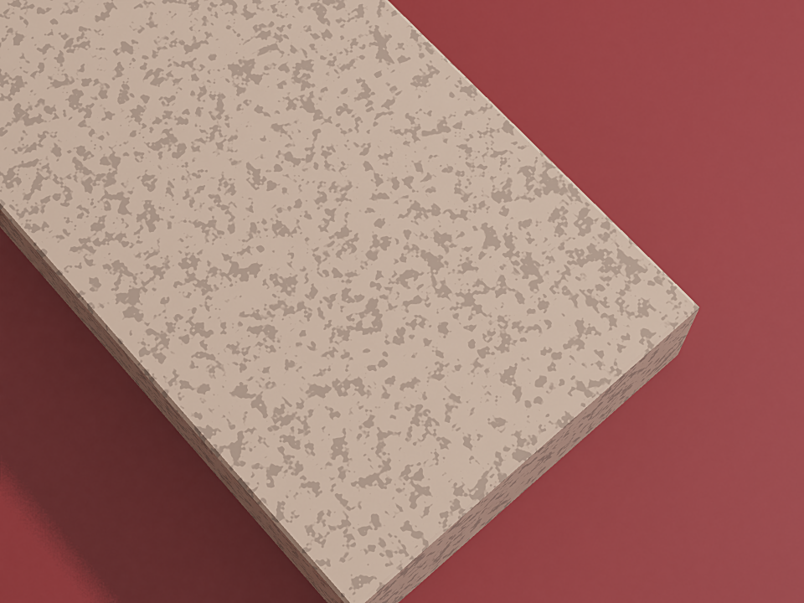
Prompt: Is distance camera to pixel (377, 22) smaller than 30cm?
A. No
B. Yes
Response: A

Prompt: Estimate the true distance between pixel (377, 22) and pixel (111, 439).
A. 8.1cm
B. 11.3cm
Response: B

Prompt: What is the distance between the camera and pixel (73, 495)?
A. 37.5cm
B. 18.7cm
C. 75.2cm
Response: A

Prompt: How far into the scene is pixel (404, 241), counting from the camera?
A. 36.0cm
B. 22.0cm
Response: A

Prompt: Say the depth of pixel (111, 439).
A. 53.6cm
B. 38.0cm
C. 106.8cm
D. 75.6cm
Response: B

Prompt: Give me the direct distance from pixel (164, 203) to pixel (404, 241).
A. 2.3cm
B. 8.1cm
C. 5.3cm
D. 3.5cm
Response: C

